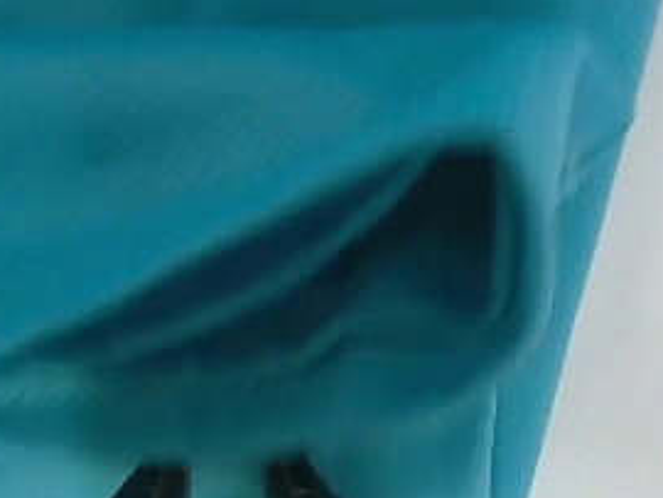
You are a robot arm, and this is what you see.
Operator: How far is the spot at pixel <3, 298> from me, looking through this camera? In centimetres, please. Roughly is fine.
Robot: Approximately 12 cm.
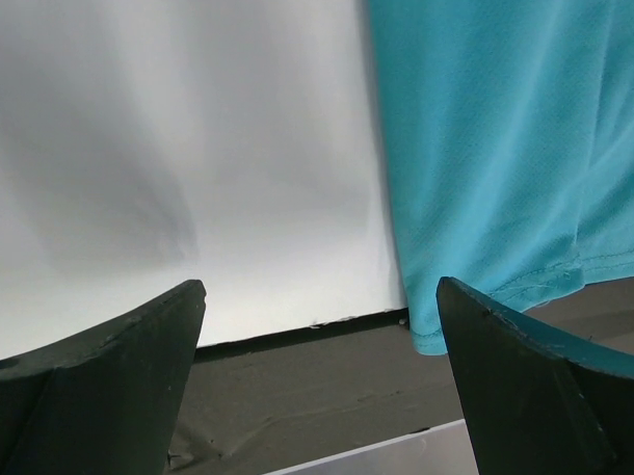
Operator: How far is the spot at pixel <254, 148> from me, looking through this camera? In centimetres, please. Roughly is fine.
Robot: Approximately 14 cm.
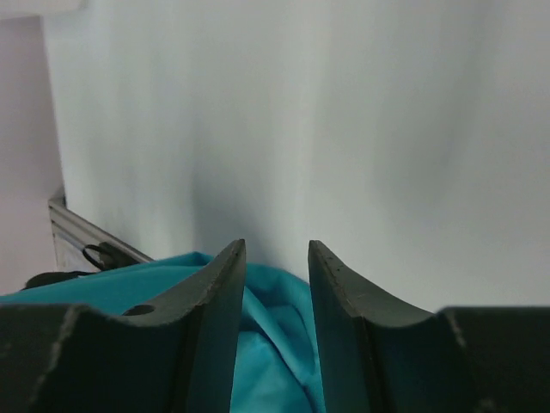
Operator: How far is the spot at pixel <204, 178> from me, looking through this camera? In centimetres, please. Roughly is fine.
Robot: Approximately 35 cm.
